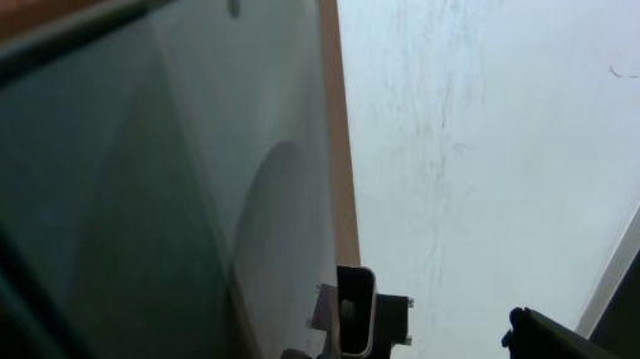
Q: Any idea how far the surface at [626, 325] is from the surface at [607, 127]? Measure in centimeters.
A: 32.6
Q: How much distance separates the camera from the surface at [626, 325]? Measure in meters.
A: 0.549
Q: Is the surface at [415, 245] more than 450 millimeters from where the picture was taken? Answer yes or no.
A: Yes
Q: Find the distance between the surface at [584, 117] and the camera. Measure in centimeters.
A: 40.1
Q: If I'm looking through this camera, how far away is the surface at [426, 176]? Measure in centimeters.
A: 56.4
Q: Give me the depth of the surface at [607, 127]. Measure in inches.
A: 15.6
